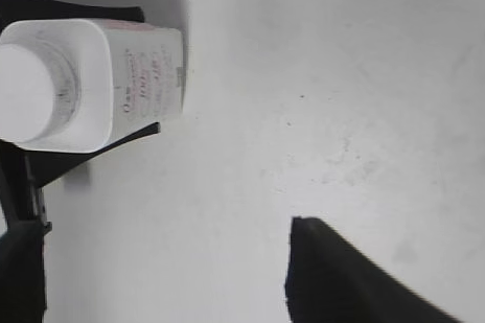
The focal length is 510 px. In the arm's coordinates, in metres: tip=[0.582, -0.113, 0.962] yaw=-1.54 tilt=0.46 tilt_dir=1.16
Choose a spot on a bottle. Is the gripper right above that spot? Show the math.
Bottle: pixel (108, 87)
Where the gripper would land: (292, 125)
Error right in the picture ≈ -0.059 m
Error up in the picture ≈ 0.029 m
Picture right, in the arm's axes = (cos(yaw), sin(yaw)) = (cos(-1.54), sin(-1.54)) = (0.031, -1.000)
Picture up, in the arm's axes = (-sin(yaw), cos(yaw)) = (1.000, 0.031)
Move = error right * picture right + error up * picture up = -0.059 * (0.031, -1.000) + 0.029 * (1.000, 0.031) = (0.027, 0.060) m
Target = tip + move = (0.582, -0.113) + (0.027, 0.060) = (0.609, -0.053) m
Length of the move = sqrt(0.027^2 + 0.060^2) = 0.066 m
Lined up (within 0.02 m)? 0.066 >= 0.02, so no
